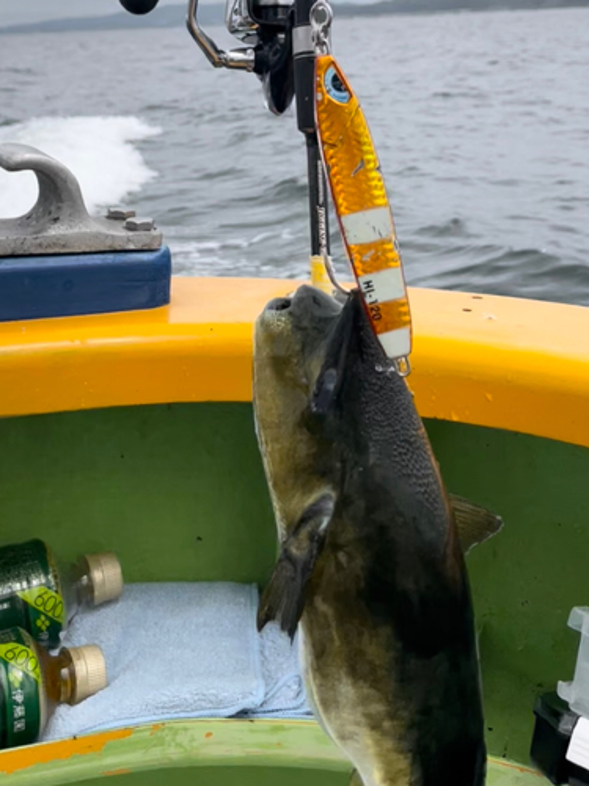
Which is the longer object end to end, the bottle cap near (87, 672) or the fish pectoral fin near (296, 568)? the fish pectoral fin
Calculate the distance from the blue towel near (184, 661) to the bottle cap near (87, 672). 63mm
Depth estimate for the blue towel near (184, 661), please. 841mm
